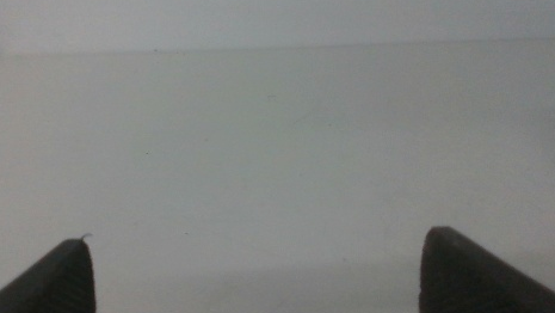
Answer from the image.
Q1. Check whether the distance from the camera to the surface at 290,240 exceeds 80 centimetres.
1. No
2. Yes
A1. 1

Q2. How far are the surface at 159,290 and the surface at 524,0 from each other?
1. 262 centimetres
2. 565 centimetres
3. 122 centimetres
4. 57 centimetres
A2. 4

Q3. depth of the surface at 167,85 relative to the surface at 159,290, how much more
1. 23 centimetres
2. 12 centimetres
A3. 1

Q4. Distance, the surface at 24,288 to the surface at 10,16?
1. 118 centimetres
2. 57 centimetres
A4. 2

